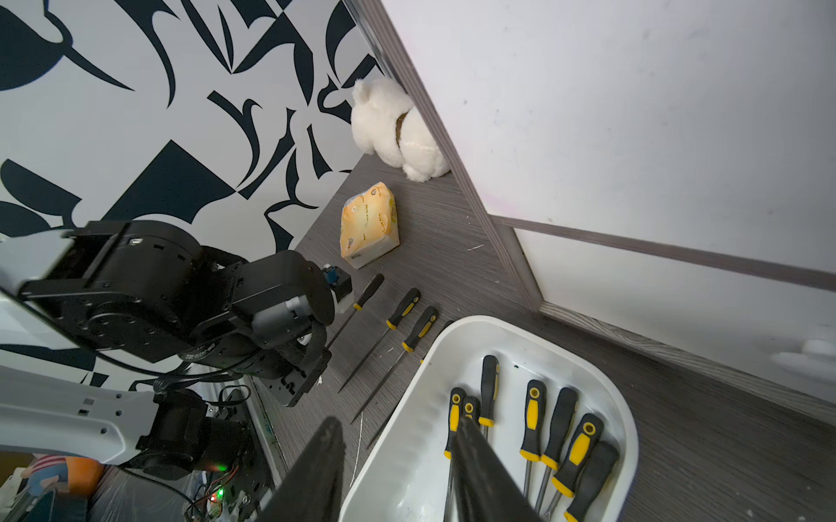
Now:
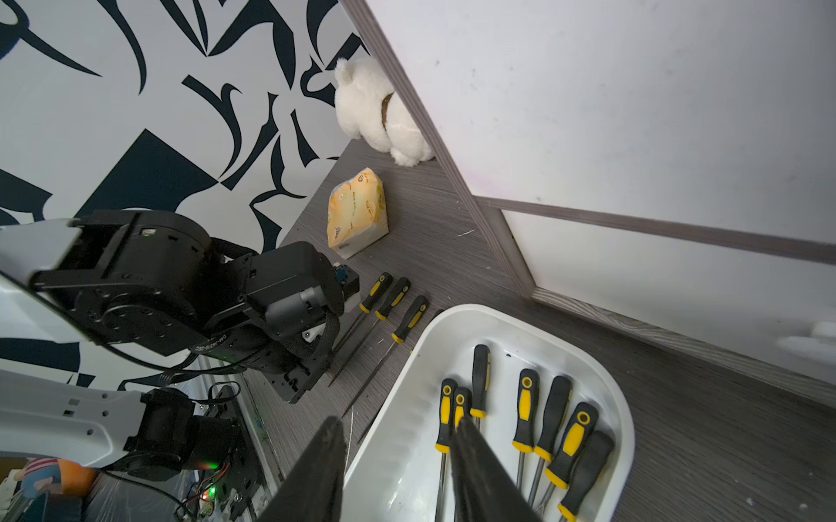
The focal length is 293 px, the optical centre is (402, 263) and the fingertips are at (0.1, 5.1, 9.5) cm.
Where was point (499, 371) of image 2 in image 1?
[507, 382]
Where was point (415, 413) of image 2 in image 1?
[424, 421]
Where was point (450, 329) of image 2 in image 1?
[460, 340]
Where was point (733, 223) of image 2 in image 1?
[728, 248]
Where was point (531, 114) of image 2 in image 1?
[546, 148]
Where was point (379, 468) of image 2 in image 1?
[389, 473]
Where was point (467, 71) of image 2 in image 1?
[491, 110]
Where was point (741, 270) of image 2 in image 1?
[739, 291]
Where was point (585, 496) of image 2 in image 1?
[590, 504]
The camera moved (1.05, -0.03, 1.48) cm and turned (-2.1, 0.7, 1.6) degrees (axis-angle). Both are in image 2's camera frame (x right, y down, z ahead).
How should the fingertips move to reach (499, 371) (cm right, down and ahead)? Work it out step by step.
In image 1: (507, 382)
Lens distortion: small
Without the rotation = (507, 382) rotated by (2.1, -0.7, -1.6) degrees = (505, 366)
Shift in x = 505 - 499 = 6 px, too small to triangulate
Estimated depth: about 28.1 cm
Right of the camera: about 9.3 cm
Down from the camera: about 9.7 cm
Offset = (right, down, depth) - fingertips = (9.3, 9.7, 28.1) - (0.1, 5.1, 9.5) = (9.2, 4.6, 18.6) cm
Between the fingers? no
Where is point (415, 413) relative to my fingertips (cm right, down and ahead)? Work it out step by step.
In image 1: (424, 421)
Lens distortion: small
Without the rotation = (424, 421) rotated by (2.1, -0.7, -1.6) degrees = (424, 407)
Shift in x = 424 - 415 = 9 px, too small to triangulate
Estimated depth: about 28.2 cm
Right of the camera: about 1.2 cm
Down from the camera: about 13.5 cm
Offset = (right, down, depth) - fingertips = (1.2, 13.5, 28.2) - (0.1, 5.1, 9.5) = (1.1, 8.4, 18.7) cm
Between the fingers? no
